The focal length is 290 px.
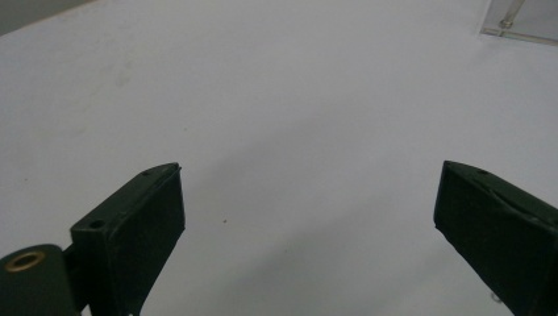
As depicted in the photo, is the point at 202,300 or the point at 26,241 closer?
the point at 202,300

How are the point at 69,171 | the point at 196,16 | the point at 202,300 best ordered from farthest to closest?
the point at 196,16
the point at 69,171
the point at 202,300

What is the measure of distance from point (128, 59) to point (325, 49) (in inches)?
6.98

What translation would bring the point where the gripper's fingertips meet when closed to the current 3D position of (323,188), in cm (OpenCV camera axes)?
(1.4, 0.9, 4.4)

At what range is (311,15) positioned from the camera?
258 millimetres

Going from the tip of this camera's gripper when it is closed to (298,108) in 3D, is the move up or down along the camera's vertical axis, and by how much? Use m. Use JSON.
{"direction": "up", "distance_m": 0.041}

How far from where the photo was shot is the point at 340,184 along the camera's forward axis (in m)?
0.157

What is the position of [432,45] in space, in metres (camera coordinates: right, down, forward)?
(0.114, -0.084, 0.212)

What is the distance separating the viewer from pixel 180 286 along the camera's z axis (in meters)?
0.138

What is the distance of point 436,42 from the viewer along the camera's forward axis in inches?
8.40

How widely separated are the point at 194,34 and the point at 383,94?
0.183m

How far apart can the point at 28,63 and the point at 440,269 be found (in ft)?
1.254

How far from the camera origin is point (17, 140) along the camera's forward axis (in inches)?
8.61

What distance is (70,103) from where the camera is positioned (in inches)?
9.25

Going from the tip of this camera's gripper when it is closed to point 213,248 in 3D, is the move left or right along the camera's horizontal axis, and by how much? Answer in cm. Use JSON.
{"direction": "left", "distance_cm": 4.3}

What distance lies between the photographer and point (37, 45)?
30.0 centimetres

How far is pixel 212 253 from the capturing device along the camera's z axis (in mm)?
145

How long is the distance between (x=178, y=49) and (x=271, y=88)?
0.109 meters

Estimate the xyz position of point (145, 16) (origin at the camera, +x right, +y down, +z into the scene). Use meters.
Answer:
(-0.142, -0.151, 0.302)

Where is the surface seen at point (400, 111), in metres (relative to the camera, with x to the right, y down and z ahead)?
(0.077, -0.030, 0.181)

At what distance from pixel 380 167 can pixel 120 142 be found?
0.572 feet

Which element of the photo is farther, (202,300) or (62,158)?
(62,158)

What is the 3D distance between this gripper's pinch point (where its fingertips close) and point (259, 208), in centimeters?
5.1

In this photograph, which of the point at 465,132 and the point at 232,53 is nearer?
the point at 465,132

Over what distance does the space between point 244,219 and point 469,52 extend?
195mm

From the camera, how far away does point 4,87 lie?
0.262 meters

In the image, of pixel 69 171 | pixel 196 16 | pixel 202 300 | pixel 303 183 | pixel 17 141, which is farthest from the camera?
pixel 196 16
